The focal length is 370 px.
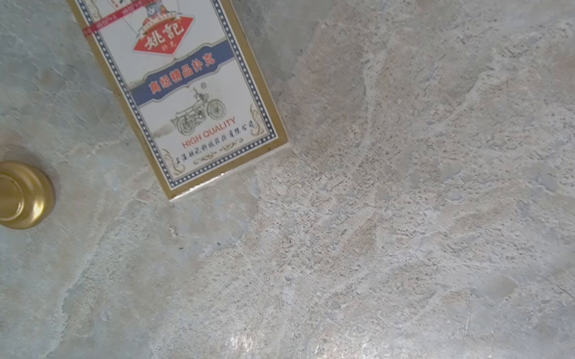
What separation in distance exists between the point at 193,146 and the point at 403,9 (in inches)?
4.16

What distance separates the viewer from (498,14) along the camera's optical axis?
16.1 centimetres

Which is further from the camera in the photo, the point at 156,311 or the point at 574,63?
the point at 156,311

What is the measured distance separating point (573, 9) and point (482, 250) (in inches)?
4.25

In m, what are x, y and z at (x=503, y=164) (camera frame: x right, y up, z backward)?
(0.102, 0.006, -0.165)

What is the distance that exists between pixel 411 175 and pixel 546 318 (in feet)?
0.33

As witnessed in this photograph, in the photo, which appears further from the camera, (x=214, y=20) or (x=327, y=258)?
(x=327, y=258)

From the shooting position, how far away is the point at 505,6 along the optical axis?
0.525 ft

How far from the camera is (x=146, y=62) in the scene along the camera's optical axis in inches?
6.44

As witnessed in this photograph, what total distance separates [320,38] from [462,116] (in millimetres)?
72

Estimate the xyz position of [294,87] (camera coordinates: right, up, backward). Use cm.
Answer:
(0.4, 3.7, -17.5)

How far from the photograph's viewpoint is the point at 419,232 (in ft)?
0.57

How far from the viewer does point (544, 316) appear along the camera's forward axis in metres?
0.17

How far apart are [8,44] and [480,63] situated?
0.21m

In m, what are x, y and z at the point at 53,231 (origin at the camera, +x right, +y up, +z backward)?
(-0.109, -0.024, -0.195)

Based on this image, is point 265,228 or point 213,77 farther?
point 265,228

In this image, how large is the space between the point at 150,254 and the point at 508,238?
0.17 meters

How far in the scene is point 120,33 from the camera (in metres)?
0.16

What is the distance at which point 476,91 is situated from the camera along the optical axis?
0.539 feet

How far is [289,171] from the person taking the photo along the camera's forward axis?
0.18m

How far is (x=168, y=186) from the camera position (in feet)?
0.55
